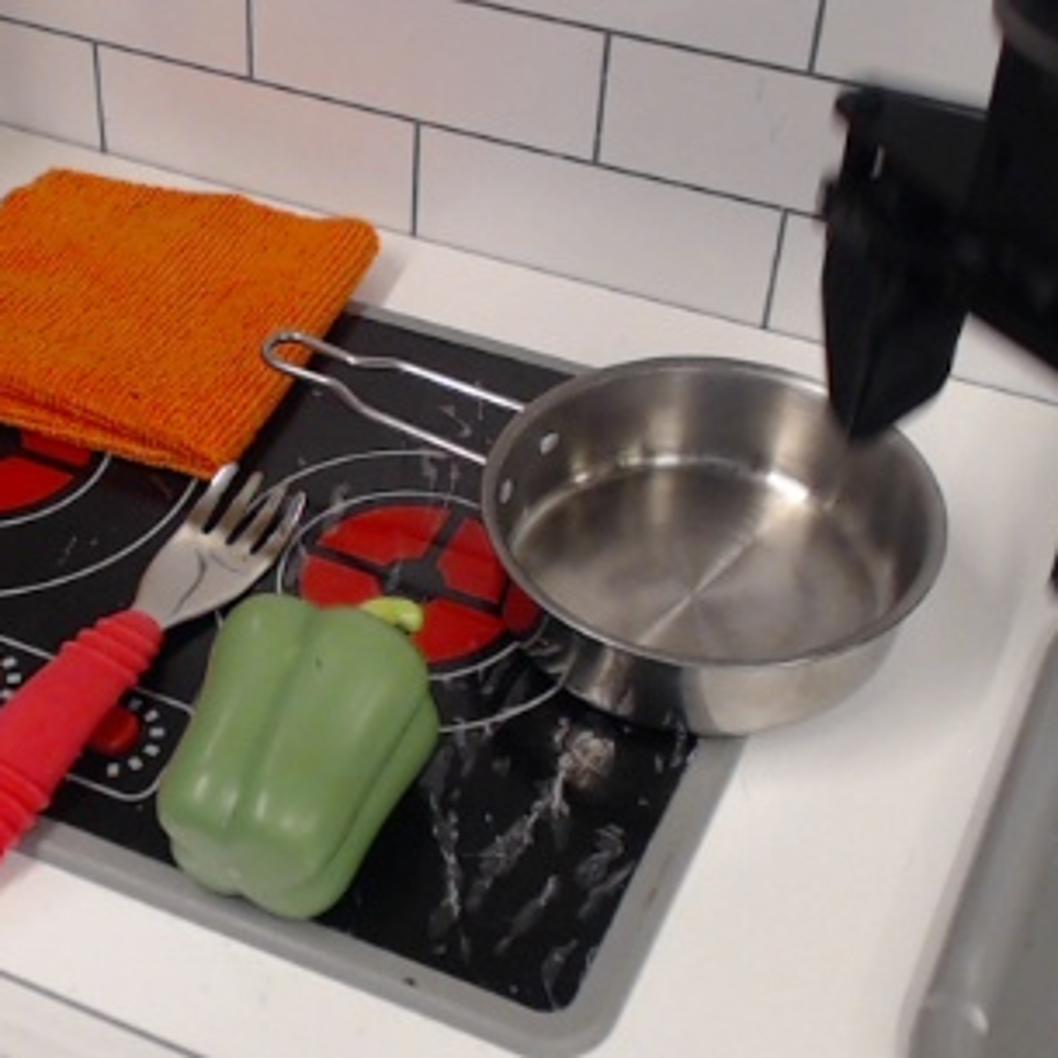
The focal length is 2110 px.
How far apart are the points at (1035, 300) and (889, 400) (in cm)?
4.9
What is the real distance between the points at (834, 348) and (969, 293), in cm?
3.3
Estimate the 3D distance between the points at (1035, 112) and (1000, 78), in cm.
0.8
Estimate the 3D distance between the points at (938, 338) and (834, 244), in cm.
3.9
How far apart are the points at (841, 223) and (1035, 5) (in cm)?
6.8
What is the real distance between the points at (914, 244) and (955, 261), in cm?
0.9
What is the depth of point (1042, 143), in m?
0.346
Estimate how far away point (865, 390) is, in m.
0.415
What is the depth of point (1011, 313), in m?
0.381
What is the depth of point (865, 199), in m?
0.394
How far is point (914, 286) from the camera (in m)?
0.401
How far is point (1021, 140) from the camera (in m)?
0.349
